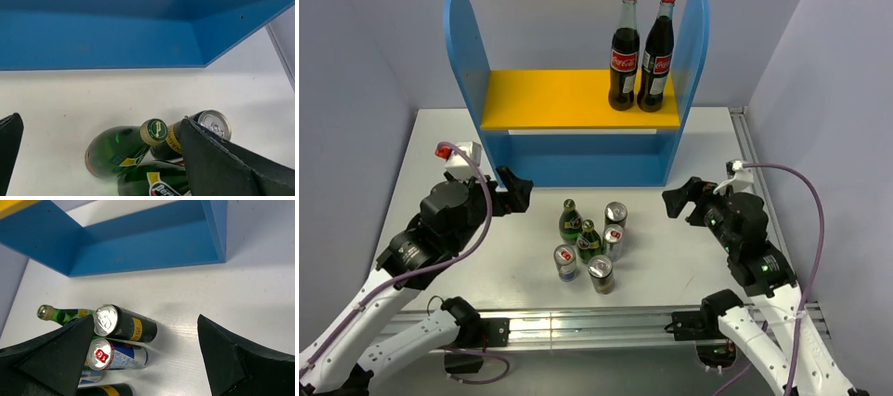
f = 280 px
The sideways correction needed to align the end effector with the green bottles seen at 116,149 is 11 mm right.
